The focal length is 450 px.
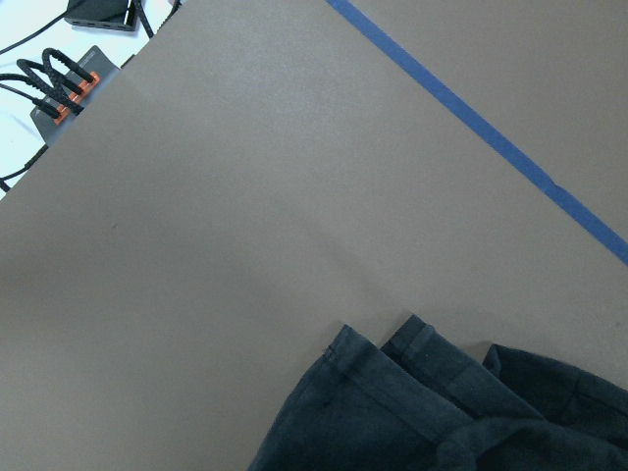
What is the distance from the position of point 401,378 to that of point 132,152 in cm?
23.4

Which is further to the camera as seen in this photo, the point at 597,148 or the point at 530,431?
the point at 597,148

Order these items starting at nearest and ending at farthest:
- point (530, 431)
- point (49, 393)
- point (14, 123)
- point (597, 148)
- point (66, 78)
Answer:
point (530, 431) → point (597, 148) → point (49, 393) → point (66, 78) → point (14, 123)

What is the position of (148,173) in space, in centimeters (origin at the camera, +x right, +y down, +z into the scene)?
(-11.6, -4.2, 31.6)

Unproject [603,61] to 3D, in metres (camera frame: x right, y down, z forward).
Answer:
(0.179, -0.107, 0.280)

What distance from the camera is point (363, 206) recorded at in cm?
29.1

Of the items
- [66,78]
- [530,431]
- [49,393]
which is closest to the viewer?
[530,431]

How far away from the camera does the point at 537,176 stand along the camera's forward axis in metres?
0.278

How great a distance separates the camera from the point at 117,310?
308 mm

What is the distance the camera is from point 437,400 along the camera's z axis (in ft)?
0.860

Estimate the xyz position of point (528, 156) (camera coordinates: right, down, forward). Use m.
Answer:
(0.132, -0.048, 0.280)

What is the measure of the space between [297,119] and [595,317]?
0.220 meters

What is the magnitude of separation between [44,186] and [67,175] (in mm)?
19

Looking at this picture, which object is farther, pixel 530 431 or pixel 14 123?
pixel 14 123

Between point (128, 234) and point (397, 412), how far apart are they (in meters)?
0.211

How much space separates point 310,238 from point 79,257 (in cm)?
16.4

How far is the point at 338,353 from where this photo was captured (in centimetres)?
26.5

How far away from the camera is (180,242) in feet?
1.007

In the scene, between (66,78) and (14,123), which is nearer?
(66,78)

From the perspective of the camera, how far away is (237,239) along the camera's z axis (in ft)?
0.986

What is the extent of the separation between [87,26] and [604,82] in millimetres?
447

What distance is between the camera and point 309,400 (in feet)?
0.869

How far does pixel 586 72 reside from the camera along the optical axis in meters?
0.280
